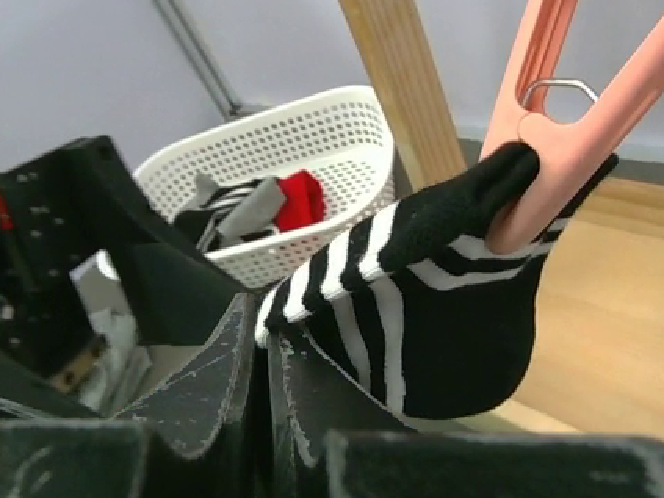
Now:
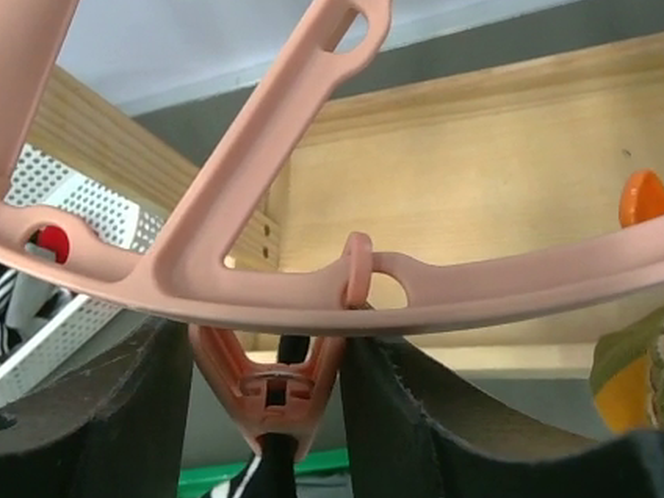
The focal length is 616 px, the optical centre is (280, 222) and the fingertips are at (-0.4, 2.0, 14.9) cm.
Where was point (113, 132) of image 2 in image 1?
[418, 69]
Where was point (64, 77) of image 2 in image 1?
out of view
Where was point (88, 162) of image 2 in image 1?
[388, 80]
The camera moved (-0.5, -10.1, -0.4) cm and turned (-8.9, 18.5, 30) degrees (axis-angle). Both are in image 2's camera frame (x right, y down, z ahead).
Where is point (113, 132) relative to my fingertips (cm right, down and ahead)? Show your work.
In image 1: (418, 69)
Lens distortion: small
Corrected for the turn = (418, 69) rotated by (8.9, -18.5, -30) degrees = (101, -34)
Disparity in y = -34 - 132 = -166 px
Pixels from centre = -34 - 222 = -256 px
Depth = (focal length × move down - pixels from centre × move ahead) / disparity = (616 × (-10.1) - (-256) × (-0.4)) / (-166) = (-6221.6 - 102.4) / (-166) = -6324 / (-166) = 38.1 cm
Right of the camera = (x - centre x) × depth / focal length = (113 - 280) × 38.1 / 616 = -10.3 cm
Down from the camera = (y - centre y) × depth / focal length = (132 - 222) × 38.1 / 616 = -5.6 cm
Offset = (right, down, depth) - fingertips = (-10.3, -5.6, 38.1) - (-0.4, 2.0, 14.9) = (-9.9, -7.6, 23.2) cm
Between the fingers? no
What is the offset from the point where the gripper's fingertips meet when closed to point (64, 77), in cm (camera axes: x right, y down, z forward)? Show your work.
In image 1: out of view, so can't triangulate
Depth by eye ≈ 35.1 cm
Right of the camera = (x - centre x) × depth / focal length = (64 - 280) × 35.1 / 616 = -12.3 cm
Down from the camera = (y - centre y) × depth / focal length = (77 - 222) × 35.1 / 616 = -8.3 cm
Offset = (right, down, depth) - fingertips = (-12.3, -8.3, 35.1) - (-0.4, 2.0, 14.9) = (-11.9, -10.3, 20.2) cm
Between the fingers? no
